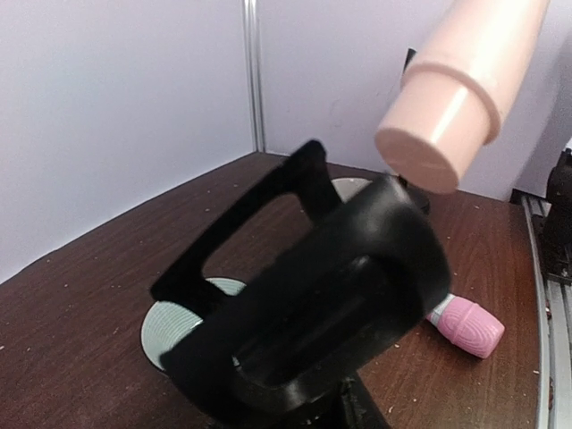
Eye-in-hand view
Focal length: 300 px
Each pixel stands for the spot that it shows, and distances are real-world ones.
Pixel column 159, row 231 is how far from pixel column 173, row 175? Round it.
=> About 0.23 m.
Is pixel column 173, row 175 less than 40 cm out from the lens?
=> no
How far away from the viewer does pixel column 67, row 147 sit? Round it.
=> Its depth is about 0.44 m.
